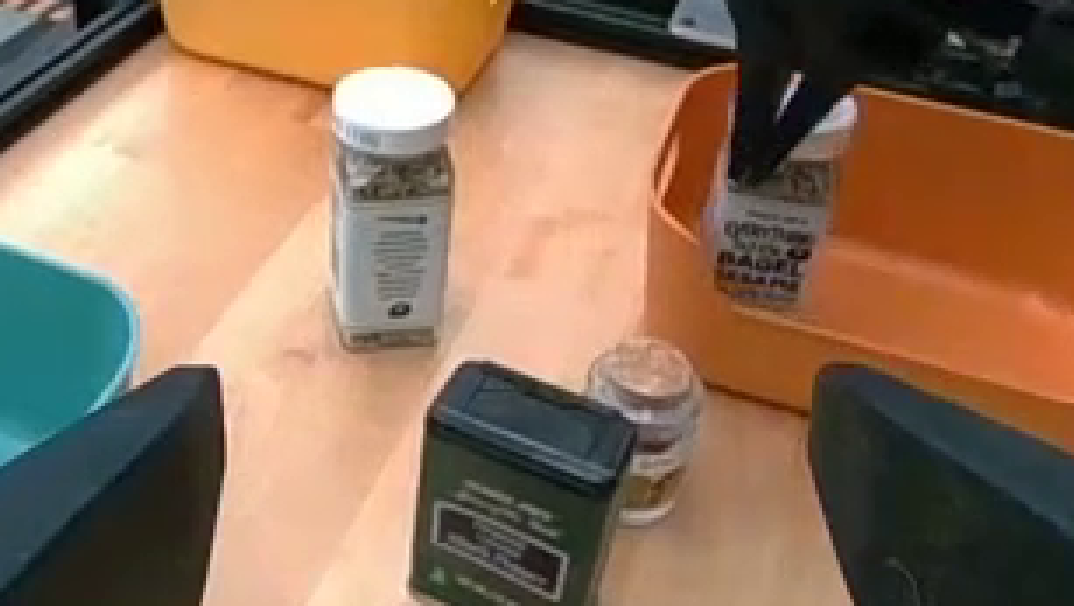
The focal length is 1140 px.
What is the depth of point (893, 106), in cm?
49.2
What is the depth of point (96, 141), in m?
0.575
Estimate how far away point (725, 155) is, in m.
0.446
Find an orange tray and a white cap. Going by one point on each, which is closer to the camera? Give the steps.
Orange tray: at (1016, 274), depth ≈ 50.3 cm
White cap: at (386, 99), depth ≈ 41.3 cm
Depths: 41.3 < 50.3
Answer: white cap
